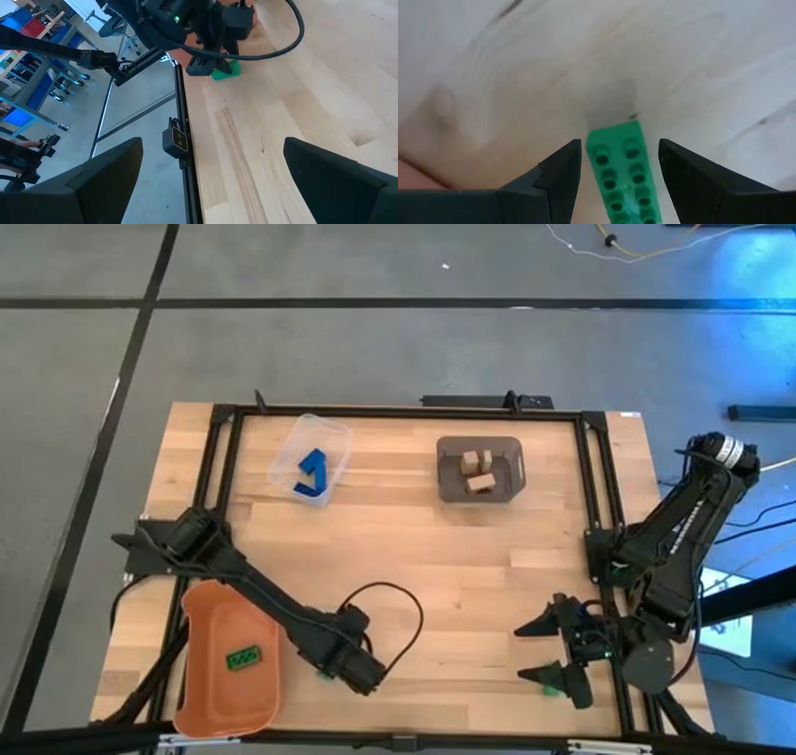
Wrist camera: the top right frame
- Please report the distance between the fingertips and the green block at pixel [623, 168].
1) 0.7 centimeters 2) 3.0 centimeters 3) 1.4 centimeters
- 2
